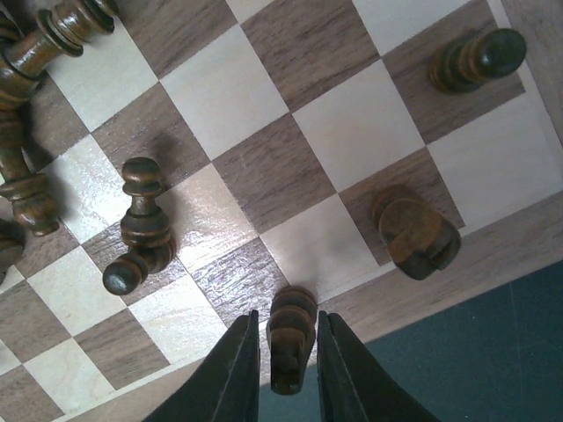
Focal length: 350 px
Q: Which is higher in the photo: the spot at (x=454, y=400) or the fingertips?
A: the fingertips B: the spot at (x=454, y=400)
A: A: the fingertips
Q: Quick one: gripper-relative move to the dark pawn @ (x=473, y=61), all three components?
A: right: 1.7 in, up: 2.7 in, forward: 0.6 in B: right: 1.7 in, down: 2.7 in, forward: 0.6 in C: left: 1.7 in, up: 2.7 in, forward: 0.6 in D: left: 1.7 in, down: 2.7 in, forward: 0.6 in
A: A: right: 1.7 in, up: 2.7 in, forward: 0.6 in
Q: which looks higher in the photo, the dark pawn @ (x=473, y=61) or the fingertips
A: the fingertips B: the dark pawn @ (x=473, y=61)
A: B: the dark pawn @ (x=473, y=61)
